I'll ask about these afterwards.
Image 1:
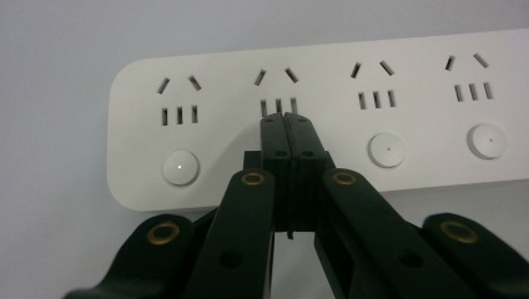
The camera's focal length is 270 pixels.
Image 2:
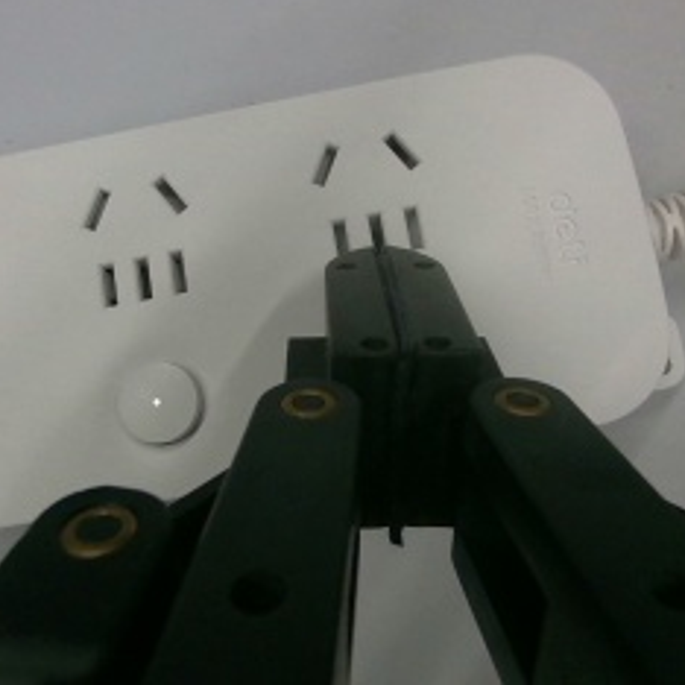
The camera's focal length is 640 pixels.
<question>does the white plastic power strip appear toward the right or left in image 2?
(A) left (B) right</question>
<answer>(A) left</answer>
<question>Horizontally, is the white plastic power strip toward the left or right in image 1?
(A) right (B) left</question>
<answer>(A) right</answer>
